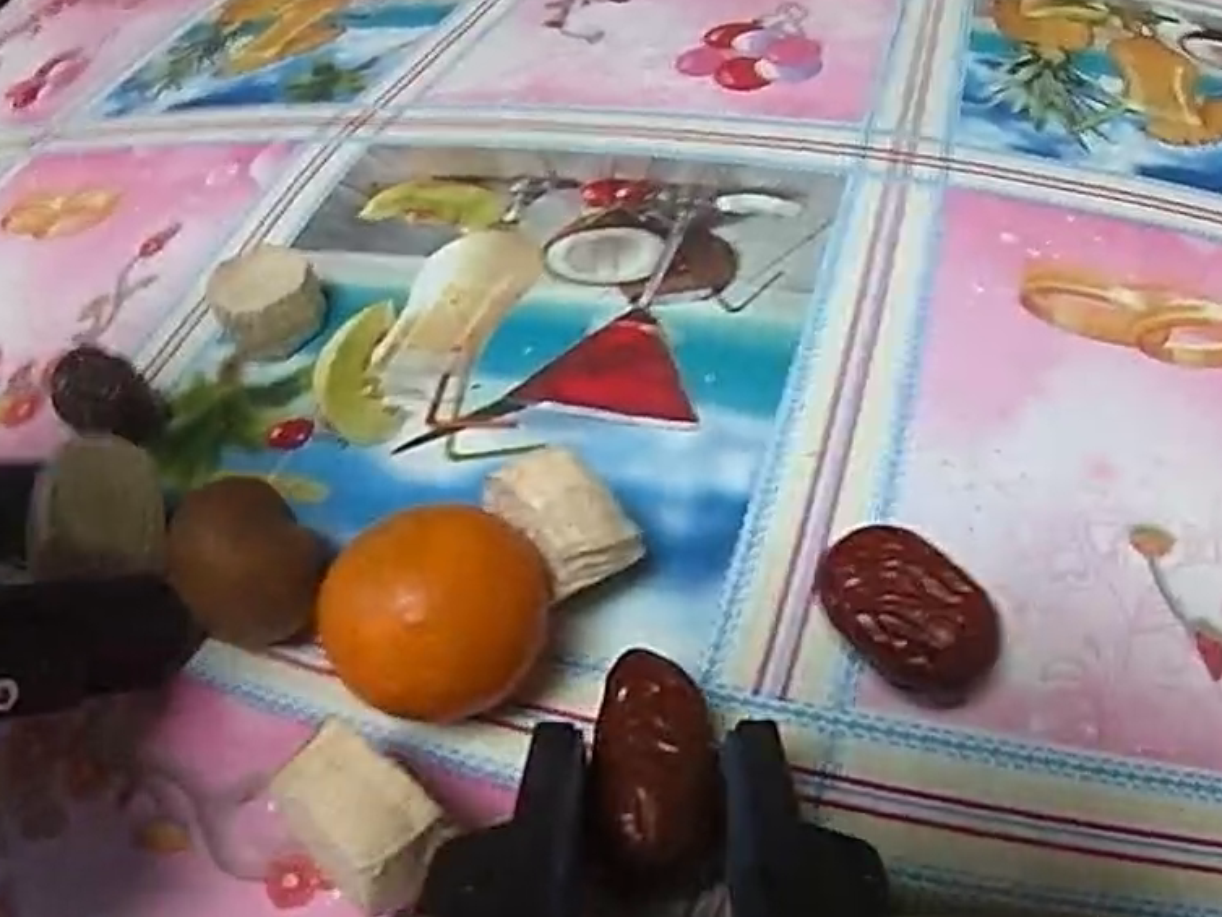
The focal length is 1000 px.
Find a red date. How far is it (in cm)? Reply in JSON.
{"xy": [653, 776], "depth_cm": 11.4}
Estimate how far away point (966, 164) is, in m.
0.215
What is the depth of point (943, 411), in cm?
16.8
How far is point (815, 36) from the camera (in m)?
0.264
